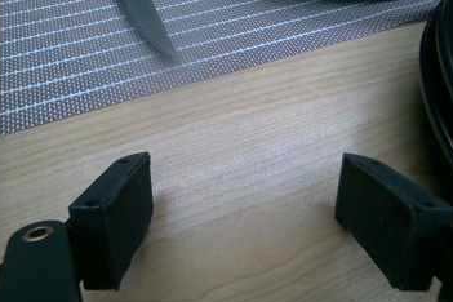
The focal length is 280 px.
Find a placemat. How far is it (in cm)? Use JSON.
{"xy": [78, 65], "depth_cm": 14.0}
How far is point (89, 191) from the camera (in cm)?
6.9
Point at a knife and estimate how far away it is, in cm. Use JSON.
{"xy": [149, 25], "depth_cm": 15.2}
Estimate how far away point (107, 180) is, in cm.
7.4
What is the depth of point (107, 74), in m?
0.137
